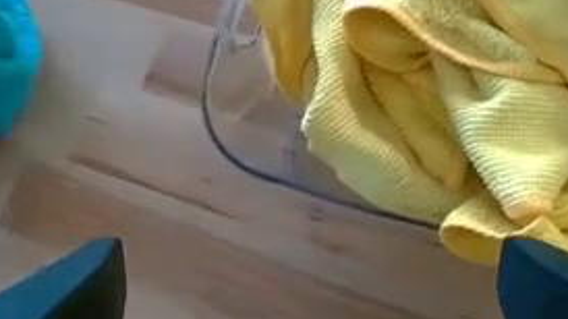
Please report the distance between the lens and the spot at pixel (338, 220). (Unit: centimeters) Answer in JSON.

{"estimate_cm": 31.7}

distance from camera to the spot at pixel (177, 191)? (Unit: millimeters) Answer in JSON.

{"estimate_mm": 329}

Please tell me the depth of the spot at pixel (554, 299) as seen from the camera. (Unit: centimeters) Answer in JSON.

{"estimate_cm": 9.1}

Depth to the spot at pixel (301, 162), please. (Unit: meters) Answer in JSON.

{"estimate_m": 0.326}

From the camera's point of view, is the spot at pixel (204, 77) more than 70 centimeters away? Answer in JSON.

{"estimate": false}

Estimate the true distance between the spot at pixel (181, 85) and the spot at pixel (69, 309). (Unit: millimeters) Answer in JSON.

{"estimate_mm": 270}

